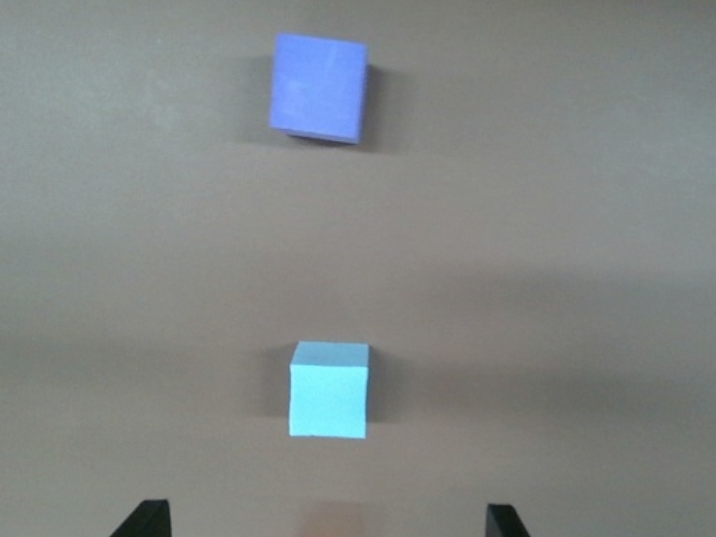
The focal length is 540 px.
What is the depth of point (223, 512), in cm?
51.4
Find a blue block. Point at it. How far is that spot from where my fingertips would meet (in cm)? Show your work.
Where the fingertips would meet: pixel (333, 515), depth ≈ 16.4 cm
Blue block: pixel (317, 100), depth ≈ 36.3 cm
Ahead = object depth − fingertip depth = 36.3 − 16.4 = 19.9 cm
Right of the fingertips ≈ -2.4 cm
Down from the fingertips ≈ -21.0 cm
Total distance = √(ahead² + right² + down²) = √(19.9² + (-2.4)² + (-21.0)²) = 29.0 cm
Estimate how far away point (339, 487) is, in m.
0.506
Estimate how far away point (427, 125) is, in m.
0.423
